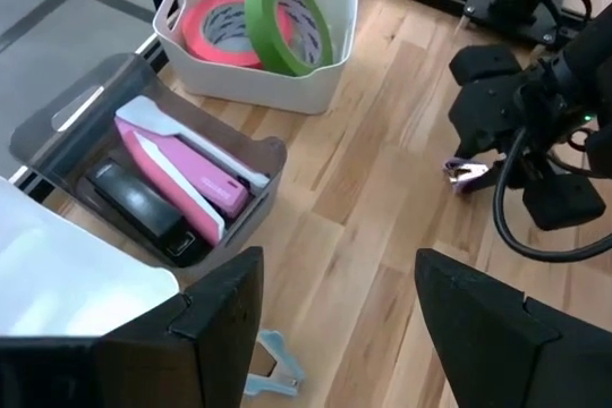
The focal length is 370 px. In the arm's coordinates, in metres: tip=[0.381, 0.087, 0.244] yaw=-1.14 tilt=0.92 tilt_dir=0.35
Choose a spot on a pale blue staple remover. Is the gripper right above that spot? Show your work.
Pale blue staple remover: pixel (287, 372)
Where the gripper would land: (292, 377)
Error right in the image ≈ -0.005 m
Error up in the image ≈ 0.003 m
Image right, in the arm's axes = (cos(yaw), sin(yaw)) = (cos(-1.14), sin(-1.14)) = (0.418, -0.909)
Image up, in the arm's axes = (-sin(yaw), cos(yaw)) = (0.909, 0.418)
Move = error right × image right + error up × image up = -0.005 × (0.418, -0.909) + 0.003 × (0.909, 0.418) = (0.001, 0.006) m
New position = tip + move = (0.381, 0.087) + (0.001, 0.006) = (0.382, 0.093) m
Distance to move = √(0.001² + 0.006²) = 0.006 m
Lined up (within 0.02 m)? 0.006 < 0.02, so yes
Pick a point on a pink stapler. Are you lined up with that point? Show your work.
Pink stapler: pixel (186, 170)
Where the gripper would land: (292, 377)
Error right in the image ≈ -0.107 m
Error up in the image ≈ 0.171 m
Image right, in the arm's axes = (cos(yaw), sin(yaw)) = (cos(-1.14), sin(-1.14)) = (0.418, -0.909)
Image up, in the arm's axes = (-sin(yaw), cos(yaw)) = (0.909, 0.418)
Move = error right × image right + error up × image up = -0.107 × (0.418, -0.909) + 0.171 × (0.909, 0.418) = (0.111, 0.169) m
New position = tip + move = (0.381, 0.087) + (0.111, 0.169) = (0.492, 0.256) m
Distance to move = √(0.111² + 0.169²) = 0.202 m
Lined up (within 0.02 m)? 0.202 ≥ 0.02, so no
